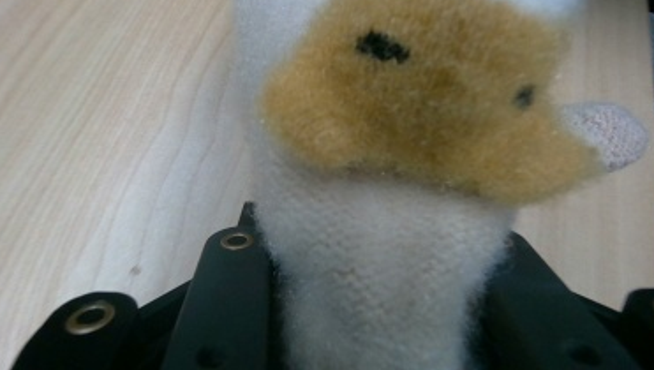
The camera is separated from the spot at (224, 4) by 23.0 cm.
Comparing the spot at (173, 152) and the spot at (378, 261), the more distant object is the spot at (173, 152).
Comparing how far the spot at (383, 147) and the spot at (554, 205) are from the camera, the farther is the spot at (554, 205).
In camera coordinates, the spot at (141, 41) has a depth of 21.2 cm.
